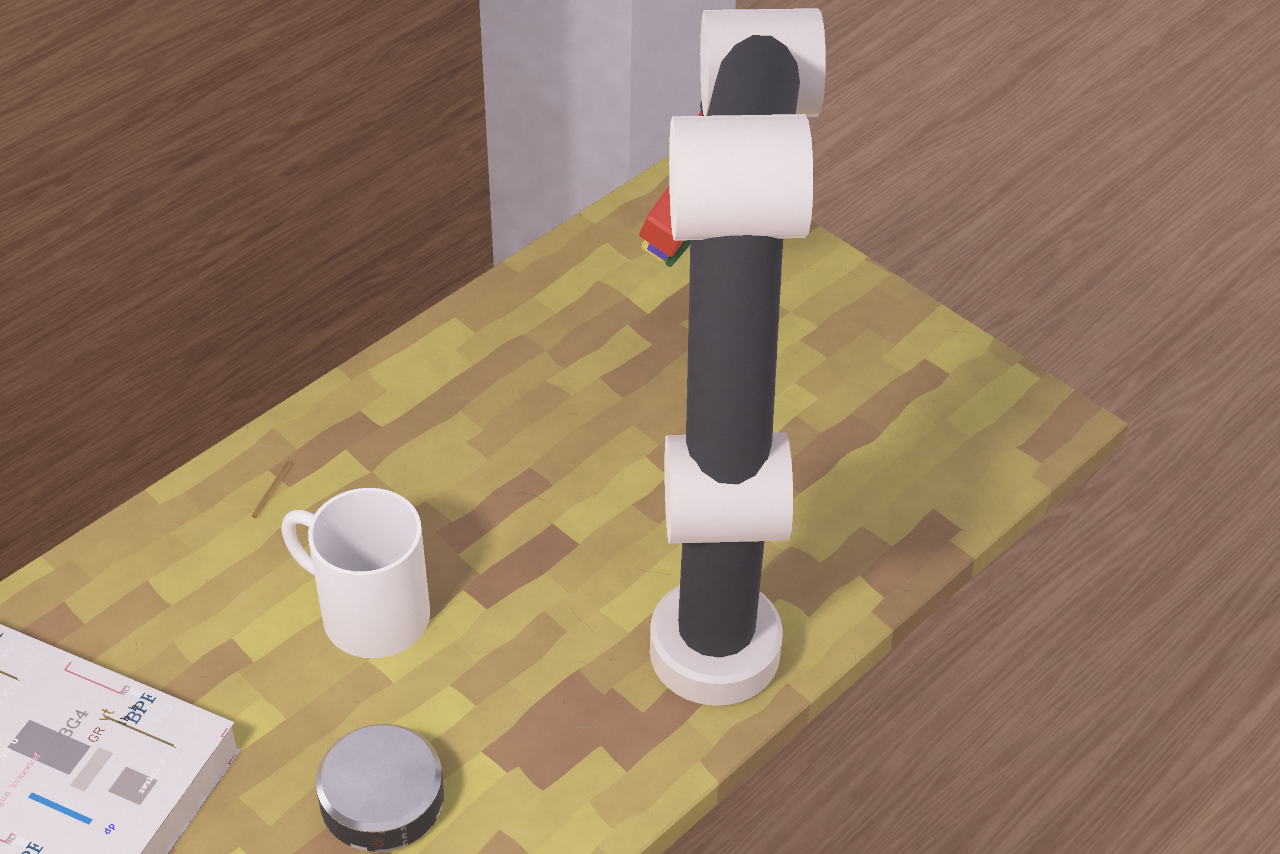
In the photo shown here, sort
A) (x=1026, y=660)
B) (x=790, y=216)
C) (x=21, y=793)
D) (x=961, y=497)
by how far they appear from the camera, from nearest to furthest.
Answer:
1. (x=790, y=216)
2. (x=21, y=793)
3. (x=961, y=497)
4. (x=1026, y=660)

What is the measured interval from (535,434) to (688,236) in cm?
45.4

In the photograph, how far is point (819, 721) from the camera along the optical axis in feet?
7.71

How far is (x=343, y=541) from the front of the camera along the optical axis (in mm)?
1419

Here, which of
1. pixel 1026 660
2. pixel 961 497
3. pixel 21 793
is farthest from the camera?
pixel 1026 660

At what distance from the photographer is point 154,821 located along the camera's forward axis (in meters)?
1.28

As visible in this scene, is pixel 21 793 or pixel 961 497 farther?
pixel 961 497

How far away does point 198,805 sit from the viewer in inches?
52.14

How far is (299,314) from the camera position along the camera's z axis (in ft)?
6.67

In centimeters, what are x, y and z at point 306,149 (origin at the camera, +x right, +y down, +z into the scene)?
(-32.9, -27.4, 190.2)

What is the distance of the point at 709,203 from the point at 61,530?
1064 millimetres

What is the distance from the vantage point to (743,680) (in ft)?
4.48

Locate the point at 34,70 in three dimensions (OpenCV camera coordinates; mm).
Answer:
(-505, -297, 1609)

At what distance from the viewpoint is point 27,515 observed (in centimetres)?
189.8

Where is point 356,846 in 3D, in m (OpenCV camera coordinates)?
(-0.191, 0.282, 1.297)

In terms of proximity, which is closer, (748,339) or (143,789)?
(748,339)

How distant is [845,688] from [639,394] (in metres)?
0.32

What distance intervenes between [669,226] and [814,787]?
3.440ft

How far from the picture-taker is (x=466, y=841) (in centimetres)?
131.0

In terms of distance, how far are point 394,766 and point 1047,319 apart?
1746 millimetres

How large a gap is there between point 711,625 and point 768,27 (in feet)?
1.35

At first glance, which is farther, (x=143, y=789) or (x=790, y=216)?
(x=143, y=789)

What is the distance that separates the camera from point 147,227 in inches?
70.98
